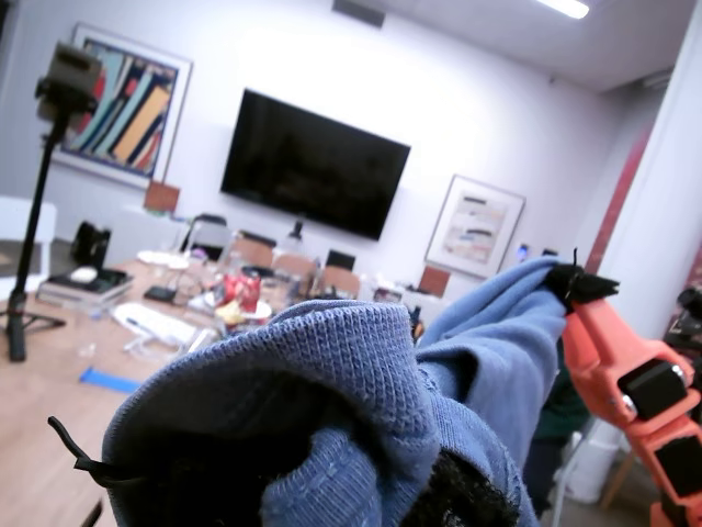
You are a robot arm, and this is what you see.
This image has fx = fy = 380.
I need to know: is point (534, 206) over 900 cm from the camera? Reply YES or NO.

NO

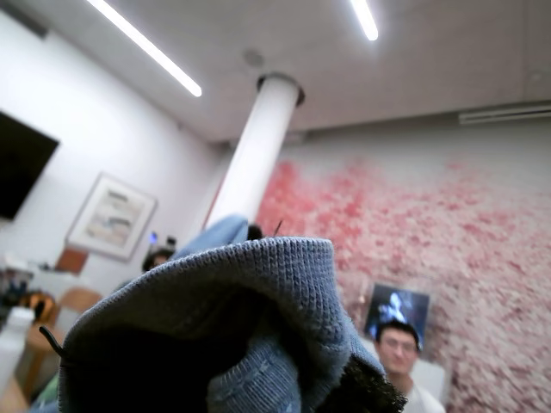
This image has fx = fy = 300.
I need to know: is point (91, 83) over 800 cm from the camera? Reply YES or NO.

NO

